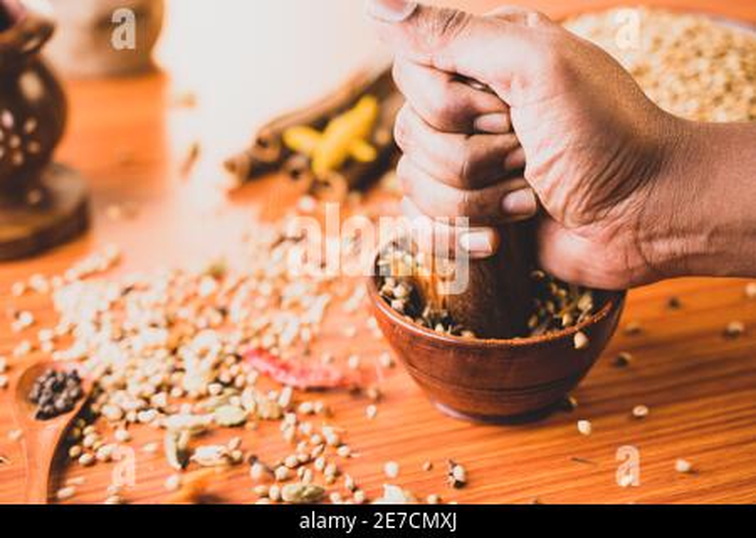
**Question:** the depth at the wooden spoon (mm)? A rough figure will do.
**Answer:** Relative to the camera, the wooden spoon sits at a depth of 530 mm.

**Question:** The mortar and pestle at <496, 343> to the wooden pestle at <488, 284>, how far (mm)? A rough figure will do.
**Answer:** Between the mortar and pestle at <496, 343> and the wooden pestle at <488, 284>, the distance is 35 mm.

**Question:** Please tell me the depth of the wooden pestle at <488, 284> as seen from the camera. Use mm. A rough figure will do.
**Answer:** The wooden pestle at <488, 284> is at a depth of 515 mm.

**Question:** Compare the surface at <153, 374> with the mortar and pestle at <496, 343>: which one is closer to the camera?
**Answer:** Measured from the camera, the closer of the surface at <153, 374> and the mortar and pestle at <496, 343> is the mortar and pestle at <496, 343>.

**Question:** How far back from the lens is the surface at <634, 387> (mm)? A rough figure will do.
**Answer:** In camera coordinates, the surface at <634, 387> has a depth of 550 mm.

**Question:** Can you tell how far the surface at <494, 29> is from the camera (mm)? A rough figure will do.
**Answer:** The range from the camera to the surface at <494, 29> is 487 mm.

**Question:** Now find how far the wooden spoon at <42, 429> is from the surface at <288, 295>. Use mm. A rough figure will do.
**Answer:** The 3D distance between the surface at <288, 295> and the wooden spoon at <42, 429> comes to 137 mm.

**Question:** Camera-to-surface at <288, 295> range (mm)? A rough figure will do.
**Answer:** In camera coordinates, the surface at <288, 295> has a depth of 614 mm.

